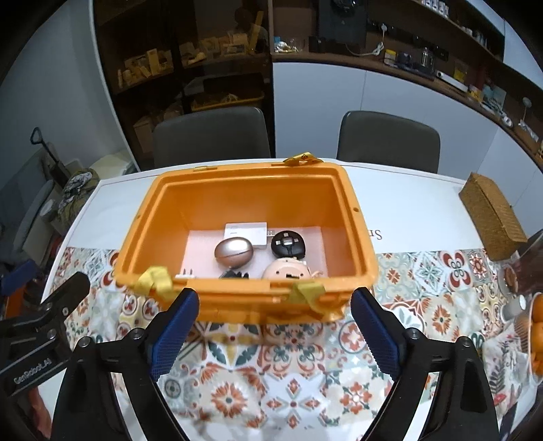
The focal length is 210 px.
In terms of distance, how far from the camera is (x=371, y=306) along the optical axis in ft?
0.304

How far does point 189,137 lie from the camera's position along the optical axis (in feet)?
1.846

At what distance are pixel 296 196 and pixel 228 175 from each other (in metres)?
0.109

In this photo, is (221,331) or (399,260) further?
(399,260)

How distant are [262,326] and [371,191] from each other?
1.280 ft

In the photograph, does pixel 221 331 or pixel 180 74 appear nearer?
pixel 221 331

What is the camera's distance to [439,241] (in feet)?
1.217

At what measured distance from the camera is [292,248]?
0.332m

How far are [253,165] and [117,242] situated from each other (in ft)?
1.233

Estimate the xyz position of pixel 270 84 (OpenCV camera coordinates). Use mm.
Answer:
(-15, -618, 706)

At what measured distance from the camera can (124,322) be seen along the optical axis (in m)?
0.286

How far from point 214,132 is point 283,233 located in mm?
418

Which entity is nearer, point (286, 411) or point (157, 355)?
point (157, 355)

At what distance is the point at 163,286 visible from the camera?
180 mm

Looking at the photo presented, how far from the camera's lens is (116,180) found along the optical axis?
1.804ft

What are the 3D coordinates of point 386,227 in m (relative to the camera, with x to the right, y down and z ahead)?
(0.236, -0.014, 0.399)

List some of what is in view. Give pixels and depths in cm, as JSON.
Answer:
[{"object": "black round case", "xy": [288, 245], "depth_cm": 33.4}, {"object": "orange bin", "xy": [339, 210], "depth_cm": 26.0}, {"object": "rose-gold case", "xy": [233, 253], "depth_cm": 31.9}, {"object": "white card", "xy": [246, 232], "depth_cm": 36.1}, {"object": "patterned cloth", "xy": [238, 390], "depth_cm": 23.4}, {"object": "pale pink case", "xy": [287, 271], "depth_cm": 27.9}]

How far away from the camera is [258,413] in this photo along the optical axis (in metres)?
0.212
